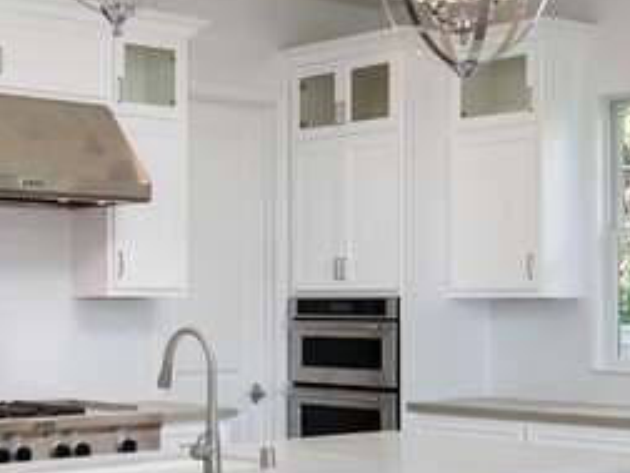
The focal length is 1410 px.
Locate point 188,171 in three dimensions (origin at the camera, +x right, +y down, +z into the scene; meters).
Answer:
(-0.57, -0.29, 6.40)

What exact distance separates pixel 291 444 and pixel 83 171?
166 centimetres

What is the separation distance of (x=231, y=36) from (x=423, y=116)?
993 millimetres

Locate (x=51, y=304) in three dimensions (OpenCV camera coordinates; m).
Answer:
(-1.11, 0.28, 5.89)

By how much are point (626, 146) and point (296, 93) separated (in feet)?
5.11

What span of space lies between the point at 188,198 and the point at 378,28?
1.47 metres

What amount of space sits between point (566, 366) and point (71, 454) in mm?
2499

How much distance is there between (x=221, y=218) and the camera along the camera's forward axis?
6722mm

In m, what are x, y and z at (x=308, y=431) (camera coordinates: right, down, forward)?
(-0.03, 0.93, 6.69)

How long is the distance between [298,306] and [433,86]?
4.02 feet

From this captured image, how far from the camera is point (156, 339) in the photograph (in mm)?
6257

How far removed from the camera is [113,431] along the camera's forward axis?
5.25m

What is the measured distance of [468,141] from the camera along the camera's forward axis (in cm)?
635

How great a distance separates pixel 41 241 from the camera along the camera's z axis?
5.86 meters

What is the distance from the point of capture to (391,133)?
21.2 feet

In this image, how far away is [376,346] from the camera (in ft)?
21.2

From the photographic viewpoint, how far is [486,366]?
22.3ft

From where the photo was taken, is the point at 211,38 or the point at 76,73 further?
the point at 211,38

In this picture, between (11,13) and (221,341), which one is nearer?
(11,13)

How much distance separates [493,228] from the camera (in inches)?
248
